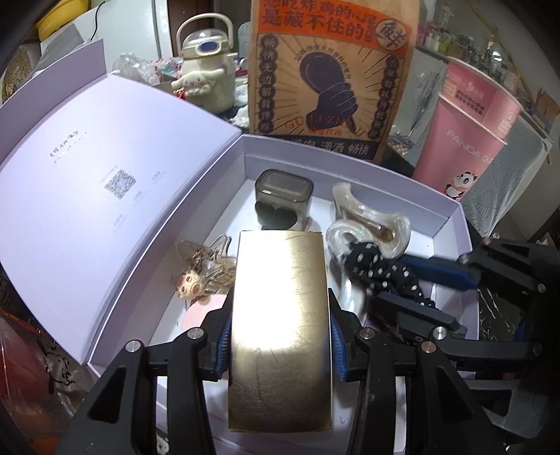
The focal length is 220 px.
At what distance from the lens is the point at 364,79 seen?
146mm

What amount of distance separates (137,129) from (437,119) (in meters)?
0.267

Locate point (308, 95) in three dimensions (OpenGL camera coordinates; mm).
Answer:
(27, 127, -161)

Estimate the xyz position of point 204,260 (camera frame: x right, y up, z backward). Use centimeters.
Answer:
(-5.0, -1.6, -13.8)

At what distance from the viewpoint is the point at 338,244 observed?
141 mm

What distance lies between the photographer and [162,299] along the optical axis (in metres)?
0.135

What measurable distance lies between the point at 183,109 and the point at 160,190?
97mm

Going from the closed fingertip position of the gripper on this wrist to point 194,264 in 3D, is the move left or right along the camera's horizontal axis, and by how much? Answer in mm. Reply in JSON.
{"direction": "left", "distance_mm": 57}

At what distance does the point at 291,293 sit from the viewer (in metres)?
0.094

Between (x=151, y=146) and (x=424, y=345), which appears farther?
(x=151, y=146)

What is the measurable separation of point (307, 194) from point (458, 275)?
4.65 inches

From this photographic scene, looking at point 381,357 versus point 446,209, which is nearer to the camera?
point 381,357

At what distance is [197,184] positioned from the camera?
0.475 ft

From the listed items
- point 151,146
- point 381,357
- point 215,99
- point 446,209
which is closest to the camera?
point 381,357

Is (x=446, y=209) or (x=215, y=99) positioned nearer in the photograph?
(x=446, y=209)

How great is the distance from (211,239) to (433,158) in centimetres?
22.6

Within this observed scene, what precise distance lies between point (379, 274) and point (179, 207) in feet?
0.435

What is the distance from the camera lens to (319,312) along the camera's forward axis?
0.090m

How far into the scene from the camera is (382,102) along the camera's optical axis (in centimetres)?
16.2

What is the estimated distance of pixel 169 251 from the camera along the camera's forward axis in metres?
0.134

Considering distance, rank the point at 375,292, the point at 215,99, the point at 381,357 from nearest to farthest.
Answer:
the point at 381,357, the point at 375,292, the point at 215,99

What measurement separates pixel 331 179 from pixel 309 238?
0.102 metres

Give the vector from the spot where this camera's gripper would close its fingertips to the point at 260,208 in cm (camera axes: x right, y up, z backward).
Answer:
(-1.4, 5.7, -3.6)

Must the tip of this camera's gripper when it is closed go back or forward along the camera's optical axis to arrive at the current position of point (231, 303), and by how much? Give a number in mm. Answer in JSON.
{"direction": "back", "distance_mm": 34}

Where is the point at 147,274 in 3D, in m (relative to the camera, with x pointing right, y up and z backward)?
(-0.083, -0.024, -0.116)

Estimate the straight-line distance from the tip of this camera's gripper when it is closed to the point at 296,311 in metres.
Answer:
0.041

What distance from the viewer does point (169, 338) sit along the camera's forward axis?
5.20 inches
